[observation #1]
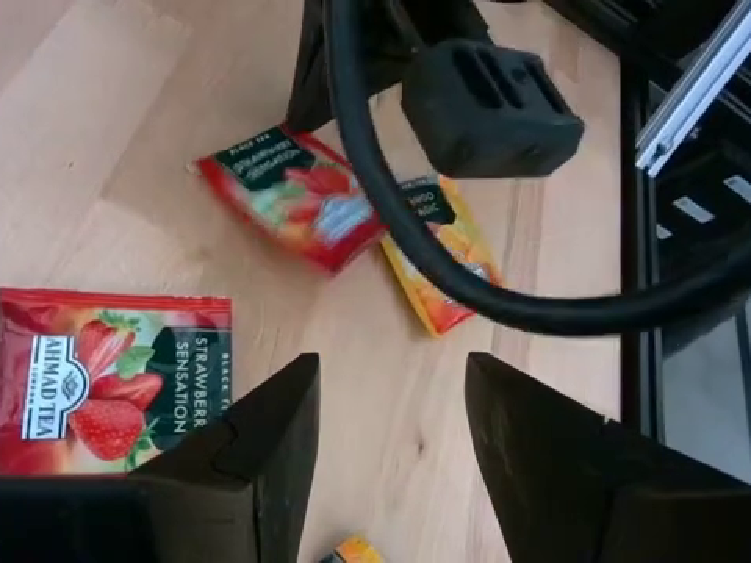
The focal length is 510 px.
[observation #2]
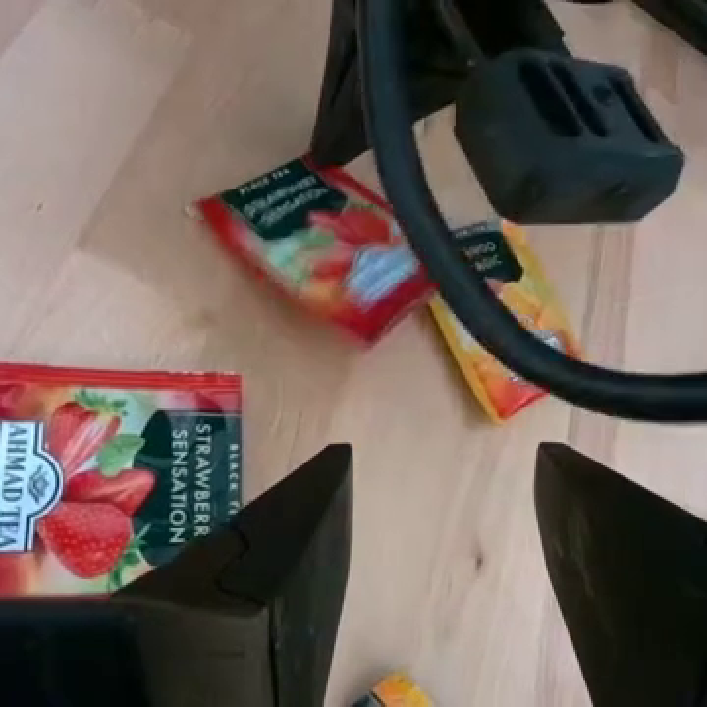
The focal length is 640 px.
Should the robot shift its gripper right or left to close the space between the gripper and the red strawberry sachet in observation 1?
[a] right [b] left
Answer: b
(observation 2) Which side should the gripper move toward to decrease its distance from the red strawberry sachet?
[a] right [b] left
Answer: b
